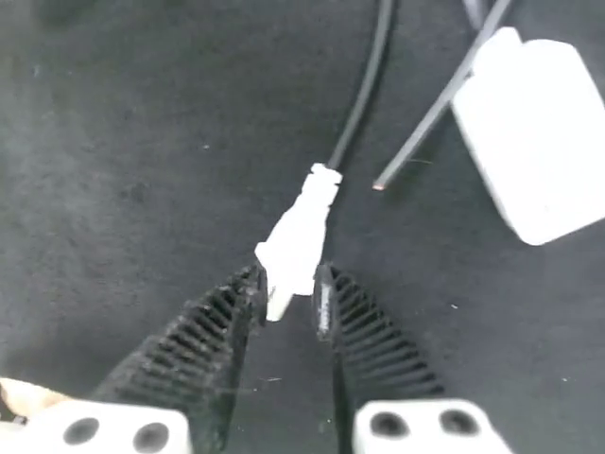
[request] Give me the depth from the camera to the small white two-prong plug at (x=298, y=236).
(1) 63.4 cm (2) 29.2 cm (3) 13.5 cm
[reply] (3) 13.5 cm
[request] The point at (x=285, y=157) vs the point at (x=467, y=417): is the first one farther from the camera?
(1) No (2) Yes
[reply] (2) Yes
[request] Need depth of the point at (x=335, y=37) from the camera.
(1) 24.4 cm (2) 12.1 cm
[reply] (2) 12.1 cm
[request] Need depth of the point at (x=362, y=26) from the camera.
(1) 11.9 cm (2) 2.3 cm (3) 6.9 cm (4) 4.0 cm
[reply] (1) 11.9 cm
